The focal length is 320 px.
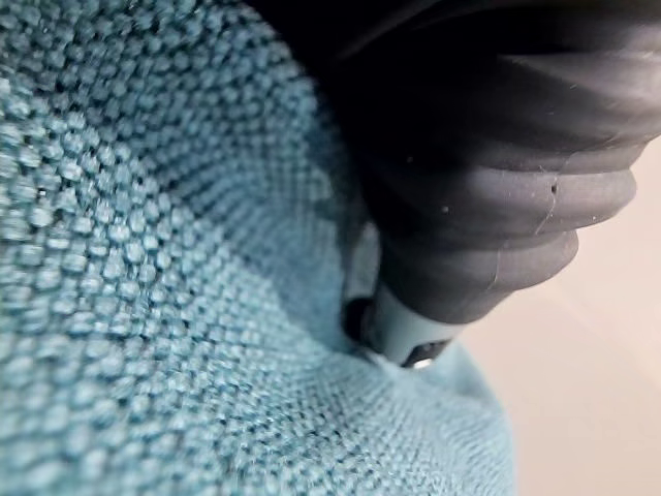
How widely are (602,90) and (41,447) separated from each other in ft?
0.356

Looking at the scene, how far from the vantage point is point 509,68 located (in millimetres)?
64

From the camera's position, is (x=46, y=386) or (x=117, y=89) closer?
(x=46, y=386)

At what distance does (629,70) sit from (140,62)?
9.6 centimetres

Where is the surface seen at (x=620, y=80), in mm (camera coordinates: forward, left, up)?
(63, -55, 37)

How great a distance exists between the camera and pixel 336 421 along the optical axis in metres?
0.076

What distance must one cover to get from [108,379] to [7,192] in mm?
45

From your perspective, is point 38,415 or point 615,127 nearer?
point 38,415

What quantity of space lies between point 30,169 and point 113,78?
24 millimetres

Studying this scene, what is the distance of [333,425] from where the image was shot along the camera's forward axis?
0.246 feet

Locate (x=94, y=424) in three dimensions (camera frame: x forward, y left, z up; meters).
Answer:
(0.045, 0.034, -0.022)

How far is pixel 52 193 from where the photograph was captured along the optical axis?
5.5 centimetres

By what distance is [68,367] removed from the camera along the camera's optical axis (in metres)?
0.047

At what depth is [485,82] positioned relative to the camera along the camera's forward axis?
0.066 m

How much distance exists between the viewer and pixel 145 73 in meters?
0.065

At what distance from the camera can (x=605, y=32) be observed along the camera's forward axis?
58mm
